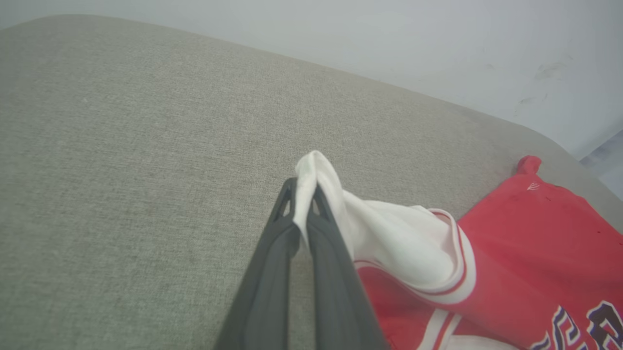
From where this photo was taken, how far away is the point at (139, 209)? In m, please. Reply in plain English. Relative to the camera, the point at (139, 209) sits at a depth of 0.153 m.
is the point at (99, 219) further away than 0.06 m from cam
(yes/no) Yes
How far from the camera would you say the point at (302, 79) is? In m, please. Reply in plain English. The z-distance from the camera to the point at (302, 79) is 0.346 m.
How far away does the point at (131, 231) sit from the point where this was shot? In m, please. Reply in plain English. From where the picture was taken, the point at (131, 231) is about 0.144 m away.
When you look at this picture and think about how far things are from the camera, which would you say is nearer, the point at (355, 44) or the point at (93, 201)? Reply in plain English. The nearer to the camera, of the point at (355, 44) and the point at (93, 201), is the point at (93, 201).
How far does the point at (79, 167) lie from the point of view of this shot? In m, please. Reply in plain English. The depth of the point at (79, 167) is 0.160 m.
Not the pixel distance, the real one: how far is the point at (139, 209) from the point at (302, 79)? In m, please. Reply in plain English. The distance separating the point at (139, 209) and the point at (302, 79) is roughly 0.268 m.
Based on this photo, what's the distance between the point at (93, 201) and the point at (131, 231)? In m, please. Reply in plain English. The distance from the point at (93, 201) to the point at (131, 231) is 0.034 m.
